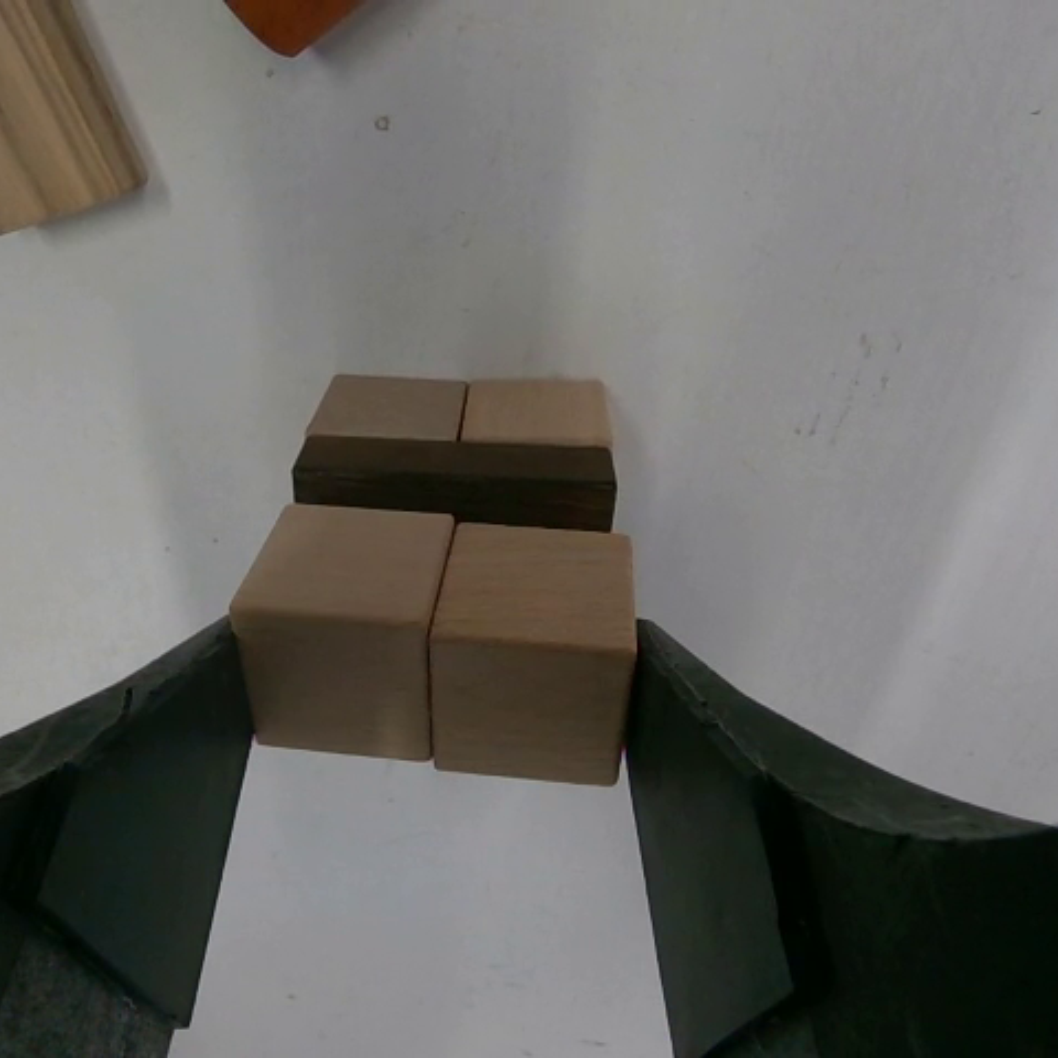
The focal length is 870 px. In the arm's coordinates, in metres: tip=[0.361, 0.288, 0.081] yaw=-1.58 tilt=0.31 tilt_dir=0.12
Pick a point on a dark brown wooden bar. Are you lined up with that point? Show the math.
Dark brown wooden bar: pixel (452, 483)
Spot straight below the gripper: (438, 631)
Gap right in the picture ≈ 0.001 m
Gap up in the picture ≈ 0.016 m
Picture right, in the arm's axes = (cos(yaw), sin(yaw)) = (cos(-1.58), sin(-1.58)) = (-0.009, -1.000)
Picture up, in the arm's axes = (-sin(yaw), cos(yaw)) = (1.000, -0.009)
Move = gap right × picture right + gap up × picture up = 0.001 × (-0.009, -1.000) + 0.016 × (1.000, -0.009) = (0.016, -0.001) m
Goal = tip + move = (0.361, 0.288) + (0.016, -0.001) = (0.377, 0.287) m
Length of the move = √(0.016² + (-0.001)²) = 0.016 m
Lined up (within 0.02 m)? 0.016 < 0.02, so yes
